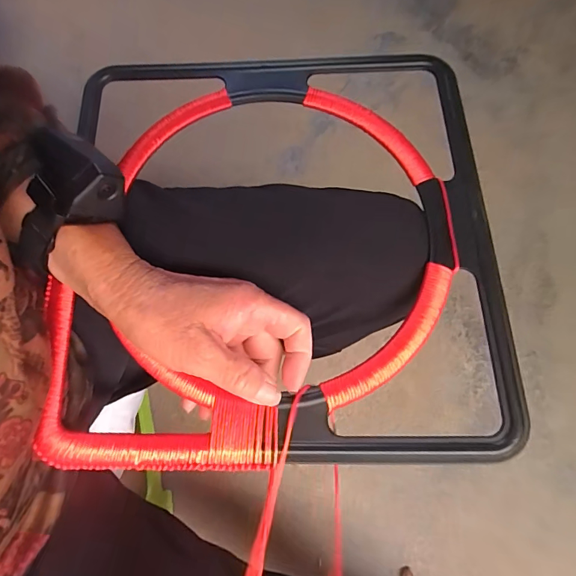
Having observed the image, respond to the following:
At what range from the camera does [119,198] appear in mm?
222

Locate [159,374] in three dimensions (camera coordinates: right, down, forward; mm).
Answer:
(-93, 60, 280)

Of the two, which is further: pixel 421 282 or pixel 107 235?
pixel 421 282

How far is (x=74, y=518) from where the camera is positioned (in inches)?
14.26

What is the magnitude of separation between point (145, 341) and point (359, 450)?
15.5 centimetres

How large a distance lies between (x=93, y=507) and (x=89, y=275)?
261 millimetres

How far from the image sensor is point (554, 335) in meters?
0.780

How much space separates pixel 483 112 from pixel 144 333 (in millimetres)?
952

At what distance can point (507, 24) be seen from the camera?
1.036 m

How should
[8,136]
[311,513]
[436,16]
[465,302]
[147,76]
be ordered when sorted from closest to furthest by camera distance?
[8,136] → [147,76] → [311,513] → [465,302] → [436,16]

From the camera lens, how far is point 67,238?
0.772ft

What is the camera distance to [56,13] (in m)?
1.368

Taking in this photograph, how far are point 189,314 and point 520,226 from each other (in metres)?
0.822

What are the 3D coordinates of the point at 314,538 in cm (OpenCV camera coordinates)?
(3.6, 39.6, 67.6)

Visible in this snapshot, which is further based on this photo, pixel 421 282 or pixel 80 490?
pixel 80 490

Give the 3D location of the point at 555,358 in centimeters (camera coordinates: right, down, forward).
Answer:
(46.9, 11.8, 77.1)

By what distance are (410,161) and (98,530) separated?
0.428 meters

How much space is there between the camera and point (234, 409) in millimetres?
276

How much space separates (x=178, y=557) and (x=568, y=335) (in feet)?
2.422

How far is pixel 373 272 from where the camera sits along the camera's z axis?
29.4 centimetres

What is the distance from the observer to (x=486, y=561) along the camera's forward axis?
2.269ft

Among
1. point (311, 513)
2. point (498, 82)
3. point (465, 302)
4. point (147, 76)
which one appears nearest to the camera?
point (147, 76)

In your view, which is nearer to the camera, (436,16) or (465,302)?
(465,302)
